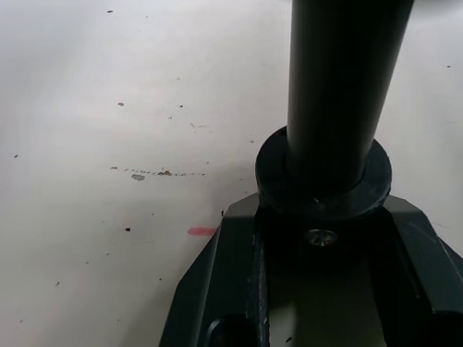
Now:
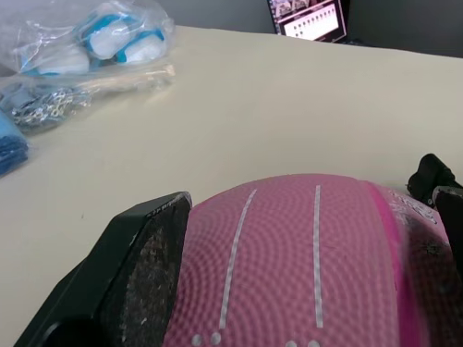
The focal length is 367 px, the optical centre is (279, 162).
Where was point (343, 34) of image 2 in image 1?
out of view
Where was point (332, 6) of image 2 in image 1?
out of view
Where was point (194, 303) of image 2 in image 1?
moved
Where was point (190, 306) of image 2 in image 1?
moved
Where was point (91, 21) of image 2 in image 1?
out of view
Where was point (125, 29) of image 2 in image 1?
out of view
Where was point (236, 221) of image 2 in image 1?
moved
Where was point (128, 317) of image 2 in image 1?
on the gripper
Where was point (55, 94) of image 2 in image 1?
out of view
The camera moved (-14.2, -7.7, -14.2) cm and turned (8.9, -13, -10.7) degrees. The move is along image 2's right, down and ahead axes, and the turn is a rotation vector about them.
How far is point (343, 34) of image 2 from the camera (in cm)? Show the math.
Match in image 1: out of view, so can't triangulate
Depth ≈ 106.1 cm
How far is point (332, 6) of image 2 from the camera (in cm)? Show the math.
Match in image 1: out of view, so can't triangulate
Depth ≈ 100.1 cm
